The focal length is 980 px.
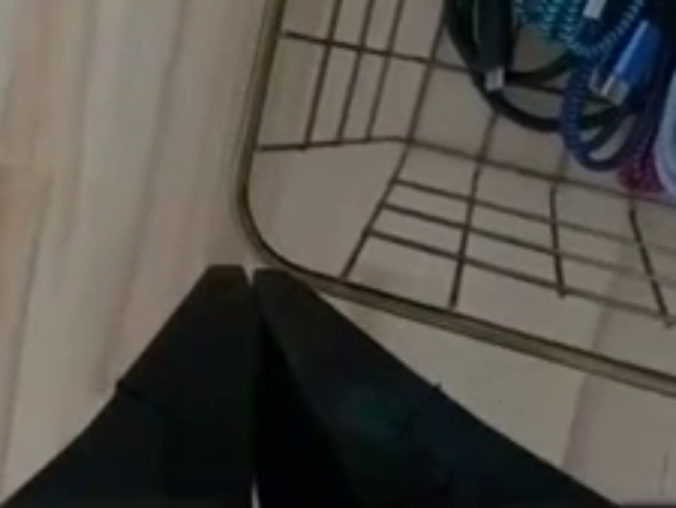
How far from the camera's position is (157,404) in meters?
0.073

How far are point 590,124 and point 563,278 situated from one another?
0.211ft

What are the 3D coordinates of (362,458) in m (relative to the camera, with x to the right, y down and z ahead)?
(0.001, 0.014, 0.069)

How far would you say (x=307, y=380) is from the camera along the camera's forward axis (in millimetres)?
80

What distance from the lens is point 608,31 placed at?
0.290 m

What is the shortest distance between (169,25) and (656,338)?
0.663 ft

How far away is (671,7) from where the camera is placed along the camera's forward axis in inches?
11.54

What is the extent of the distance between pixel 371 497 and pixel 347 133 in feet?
0.965

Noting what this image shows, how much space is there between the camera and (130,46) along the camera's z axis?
1.178 ft

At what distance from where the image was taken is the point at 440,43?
0.344 meters

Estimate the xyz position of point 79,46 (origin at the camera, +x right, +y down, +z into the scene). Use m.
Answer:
(-0.100, -0.080, 0.362)

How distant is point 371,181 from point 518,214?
5.1 cm

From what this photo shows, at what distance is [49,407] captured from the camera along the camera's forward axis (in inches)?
15.38

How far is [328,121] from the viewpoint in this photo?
0.355 metres

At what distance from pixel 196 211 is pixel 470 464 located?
30.7 centimetres

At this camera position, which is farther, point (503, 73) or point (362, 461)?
point (503, 73)

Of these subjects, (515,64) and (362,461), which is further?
(515,64)

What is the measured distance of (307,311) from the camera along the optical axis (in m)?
0.094

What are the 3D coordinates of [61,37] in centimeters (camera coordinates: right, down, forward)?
(-10.7, -8.4, 36.2)

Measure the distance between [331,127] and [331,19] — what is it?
0.128ft
